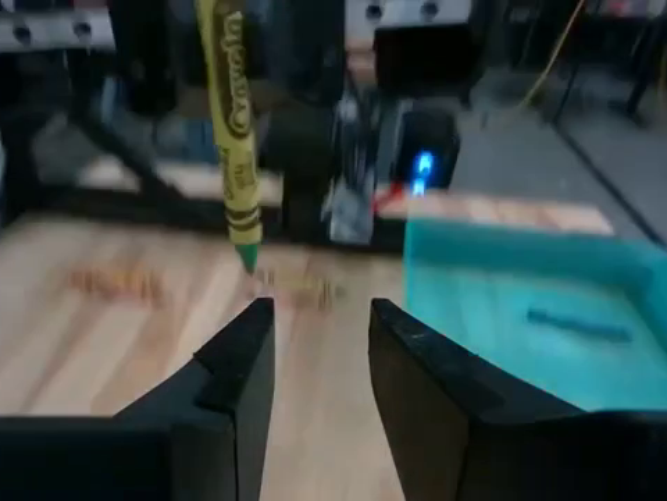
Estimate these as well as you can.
How far does the spot at (566, 50) sit from the spot at (81, 440)? I need it in millimetres. Answer: 4562mm
How big is the depth gap between the spot at (591, 176) and the spot at (295, 363)? I need it in millimetres. Answer: 2523mm
Say the depth of the spot at (131, 53). I need it in millimetres. Answer: 135mm
How far is the spot at (626, 153) from where the picture was taken? I need it in millimetres. Answer: 3261mm
